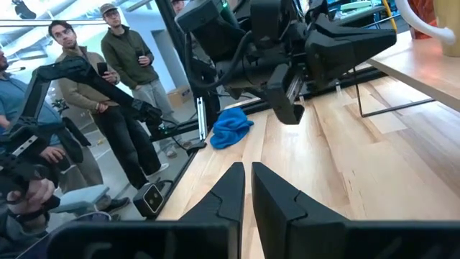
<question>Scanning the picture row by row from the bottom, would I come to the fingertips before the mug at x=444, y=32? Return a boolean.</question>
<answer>True</answer>
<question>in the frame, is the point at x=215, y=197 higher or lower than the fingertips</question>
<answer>Lower</answer>
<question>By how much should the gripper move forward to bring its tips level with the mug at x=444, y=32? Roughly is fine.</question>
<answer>~0.16 m</answer>
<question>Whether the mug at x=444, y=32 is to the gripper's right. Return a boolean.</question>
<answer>True</answer>
